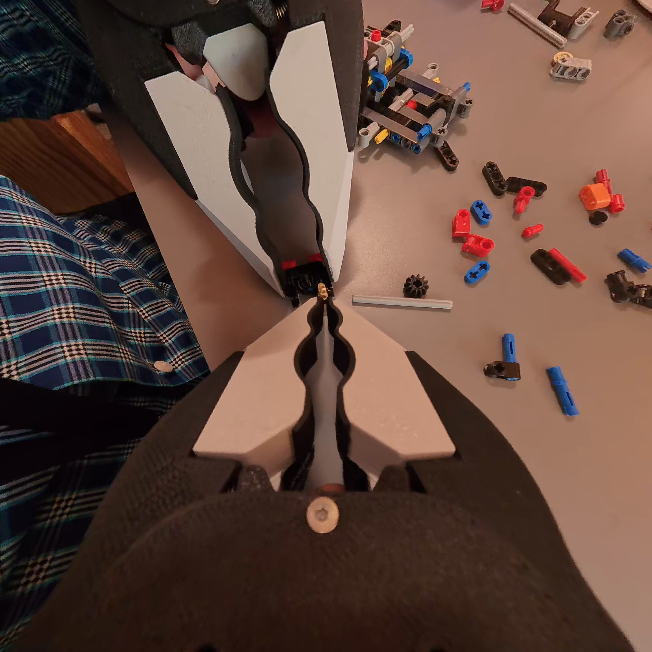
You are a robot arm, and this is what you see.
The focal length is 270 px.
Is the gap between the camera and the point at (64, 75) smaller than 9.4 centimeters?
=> no
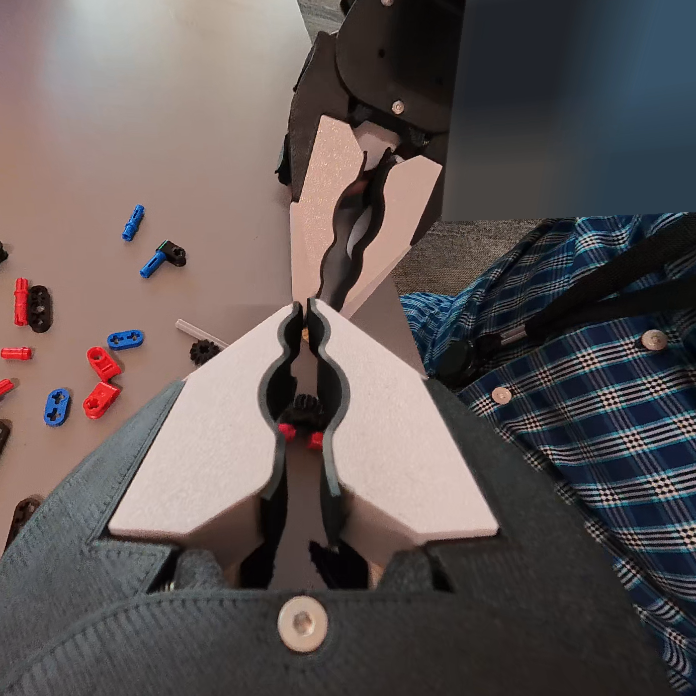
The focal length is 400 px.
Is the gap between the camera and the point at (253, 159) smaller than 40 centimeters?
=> yes
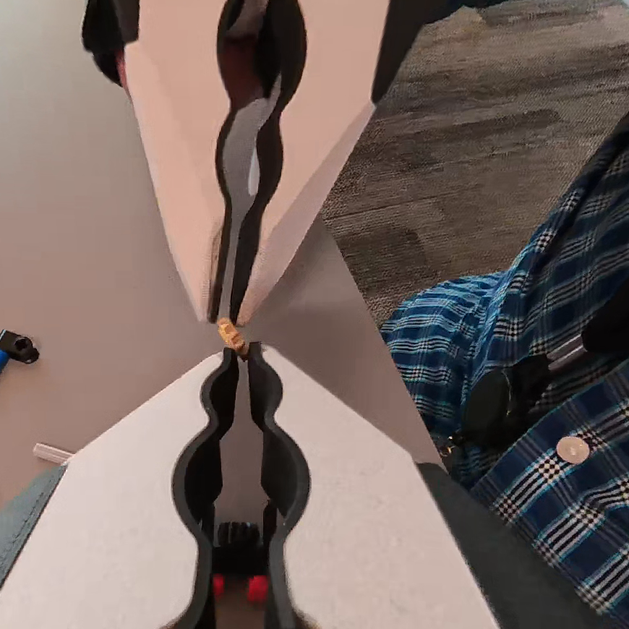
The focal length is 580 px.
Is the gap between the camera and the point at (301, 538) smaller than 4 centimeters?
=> no
